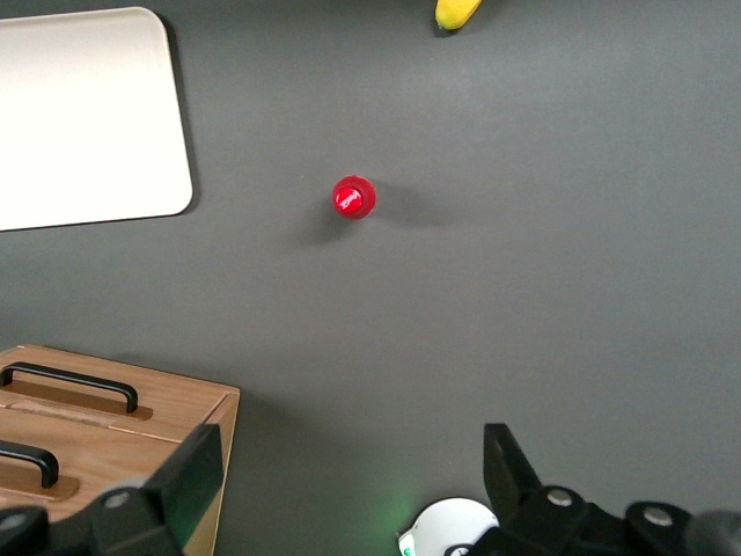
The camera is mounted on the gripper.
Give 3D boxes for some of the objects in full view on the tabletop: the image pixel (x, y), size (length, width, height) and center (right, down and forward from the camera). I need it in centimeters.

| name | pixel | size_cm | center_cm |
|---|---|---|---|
| red bottle | [353, 197] | [4.7, 4.1, 17.2] | [-1.5, -9.7, 53.1] |

